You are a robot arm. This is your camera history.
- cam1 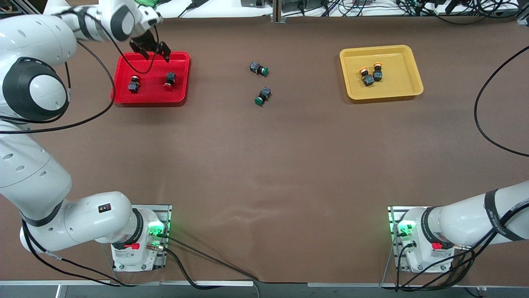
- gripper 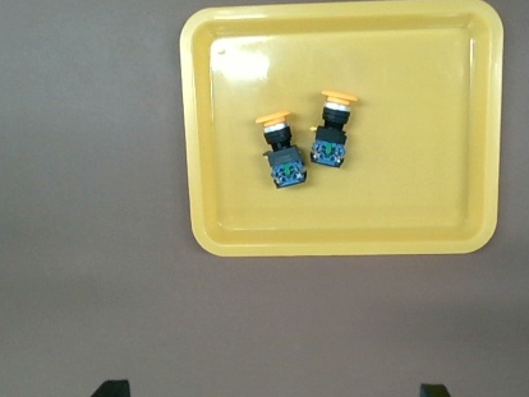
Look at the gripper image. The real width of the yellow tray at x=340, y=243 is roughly 33.6cm.
